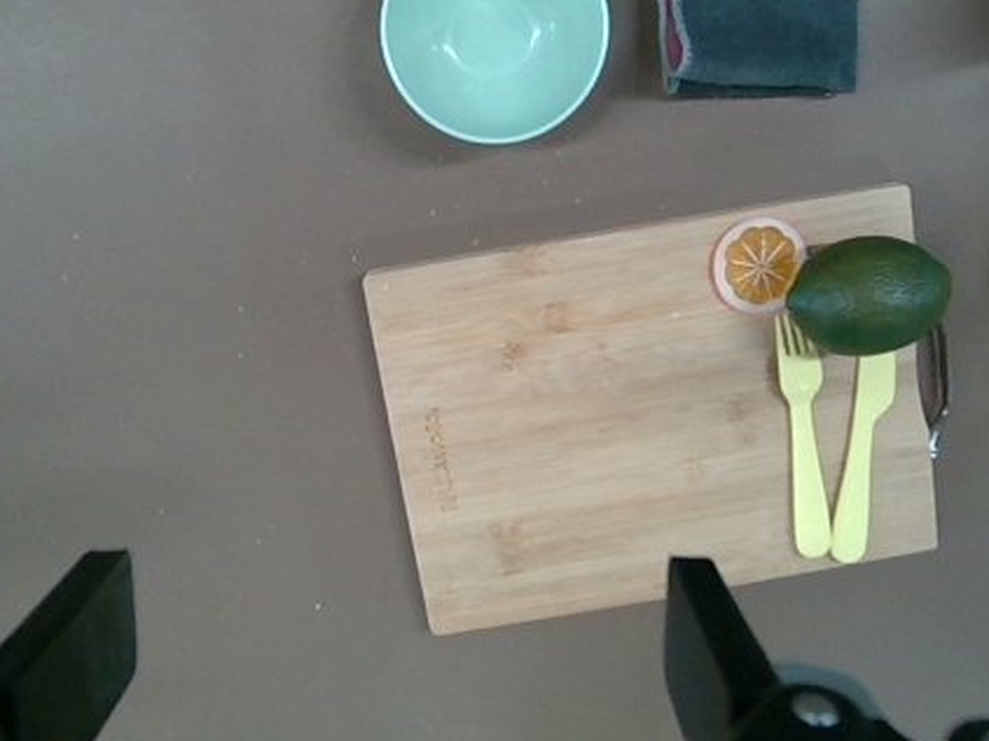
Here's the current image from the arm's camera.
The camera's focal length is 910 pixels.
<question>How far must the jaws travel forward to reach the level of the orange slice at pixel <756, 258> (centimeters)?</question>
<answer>37.2 cm</answer>
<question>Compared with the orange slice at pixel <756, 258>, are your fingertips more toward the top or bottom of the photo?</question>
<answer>bottom</answer>
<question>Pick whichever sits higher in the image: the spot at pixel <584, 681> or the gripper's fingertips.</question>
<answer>the gripper's fingertips</answer>
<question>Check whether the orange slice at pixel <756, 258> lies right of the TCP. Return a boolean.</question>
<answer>true</answer>
